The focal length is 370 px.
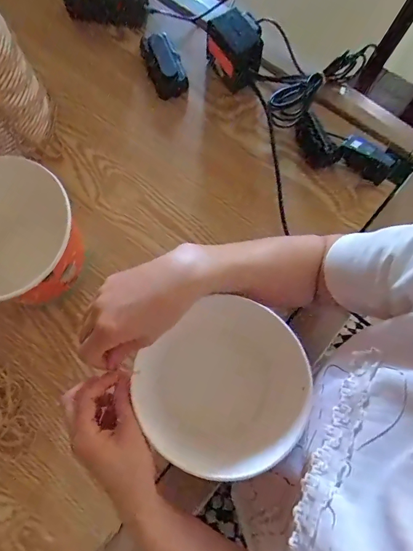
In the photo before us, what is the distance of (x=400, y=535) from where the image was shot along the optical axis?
0.799 feet

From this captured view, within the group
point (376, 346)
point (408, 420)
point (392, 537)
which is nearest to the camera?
point (392, 537)

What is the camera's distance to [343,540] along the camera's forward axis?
0.27 meters

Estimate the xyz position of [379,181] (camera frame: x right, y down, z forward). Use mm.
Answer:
(233, -128, 537)

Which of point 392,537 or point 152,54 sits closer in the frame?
point 392,537

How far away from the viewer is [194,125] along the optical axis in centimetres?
57.4

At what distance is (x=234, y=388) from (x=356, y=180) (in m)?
0.33

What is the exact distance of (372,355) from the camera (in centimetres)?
34.8

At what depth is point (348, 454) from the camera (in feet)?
1.03

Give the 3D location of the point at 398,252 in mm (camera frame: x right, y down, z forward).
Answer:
(162, -20, 336)

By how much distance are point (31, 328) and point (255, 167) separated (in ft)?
1.29

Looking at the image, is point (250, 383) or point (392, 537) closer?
point (392, 537)

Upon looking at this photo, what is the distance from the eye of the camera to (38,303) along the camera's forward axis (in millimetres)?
486

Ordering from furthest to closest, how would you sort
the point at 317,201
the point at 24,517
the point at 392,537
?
the point at 317,201 > the point at 24,517 > the point at 392,537

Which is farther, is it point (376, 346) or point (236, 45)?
point (236, 45)

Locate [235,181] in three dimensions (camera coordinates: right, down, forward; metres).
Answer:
(0.040, -0.139, 0.554)

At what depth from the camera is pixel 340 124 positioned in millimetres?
550

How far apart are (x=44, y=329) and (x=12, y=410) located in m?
0.11

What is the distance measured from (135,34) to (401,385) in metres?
0.61

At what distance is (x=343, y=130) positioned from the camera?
0.55m

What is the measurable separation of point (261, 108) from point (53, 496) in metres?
0.59

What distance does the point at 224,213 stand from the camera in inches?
21.23

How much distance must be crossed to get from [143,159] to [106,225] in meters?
0.12
